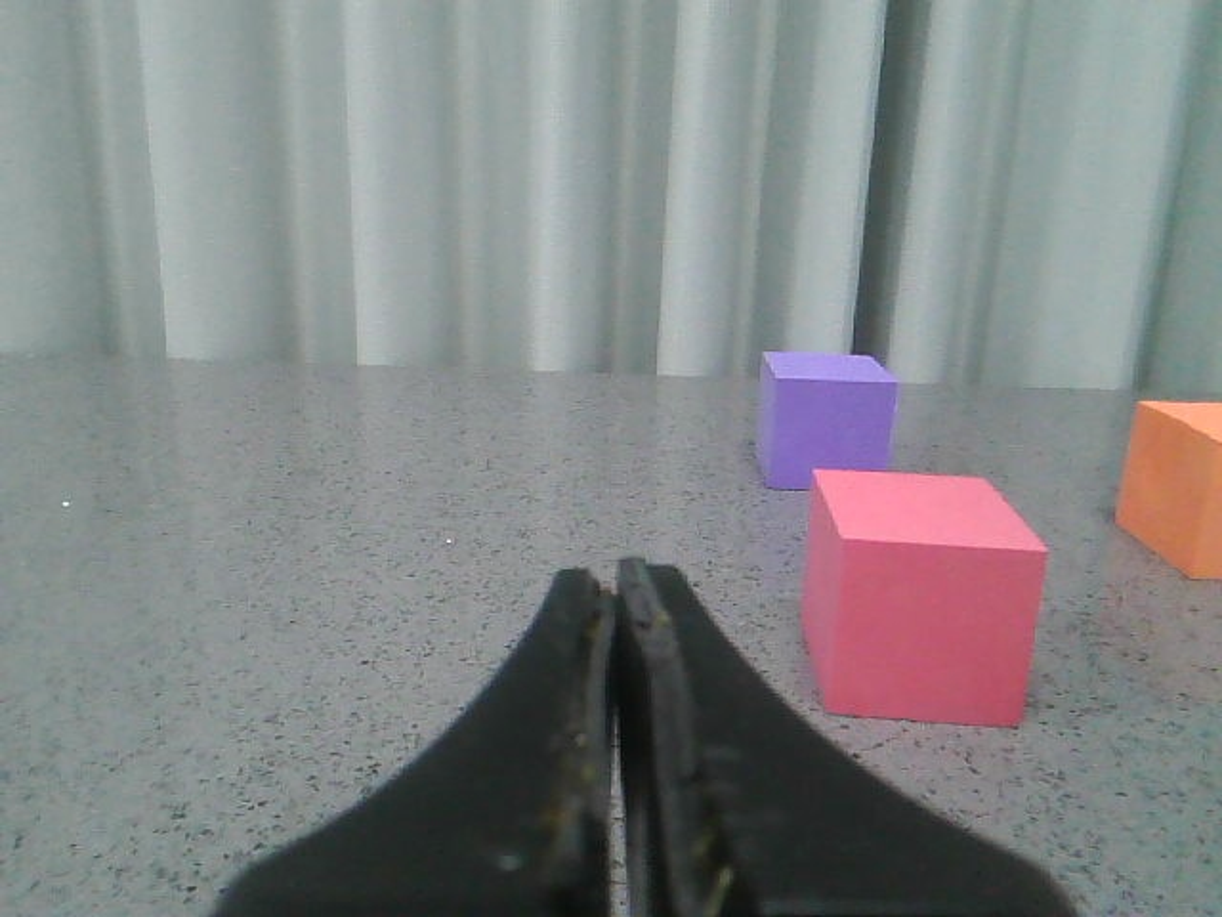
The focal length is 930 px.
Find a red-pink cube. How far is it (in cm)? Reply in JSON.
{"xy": [923, 587], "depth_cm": 28.2}
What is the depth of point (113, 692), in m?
0.30
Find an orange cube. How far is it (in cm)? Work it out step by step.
Pixel: (1169, 507)
Endpoints: (1168, 402), (1168, 562)
Span in the image = 562 - 402 = 160 px
True span: about 7.1 cm
Depth = focal length * true span / span in the image = 930 * 7.1 / 160 = 41.3 cm
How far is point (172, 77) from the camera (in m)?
0.65
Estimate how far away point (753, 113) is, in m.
0.68
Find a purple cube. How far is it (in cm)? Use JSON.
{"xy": [825, 402], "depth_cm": 47.1}
